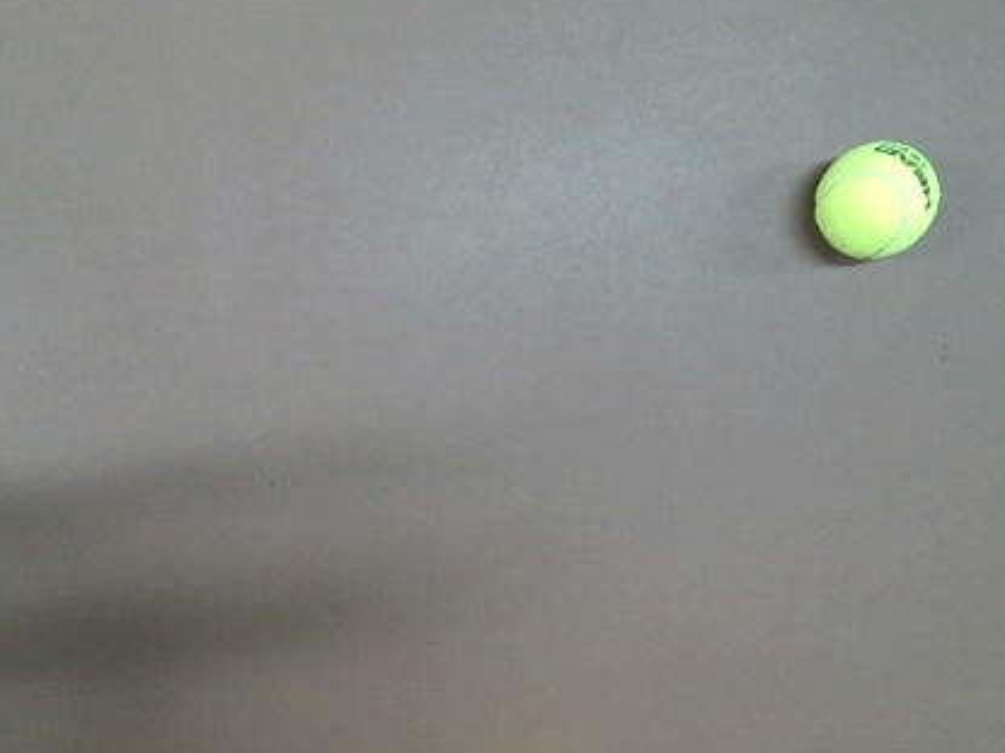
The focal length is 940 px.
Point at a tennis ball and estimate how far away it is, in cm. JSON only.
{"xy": [877, 194], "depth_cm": 52.6}
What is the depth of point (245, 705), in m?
0.663
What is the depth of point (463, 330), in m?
0.605
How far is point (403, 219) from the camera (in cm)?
59.2
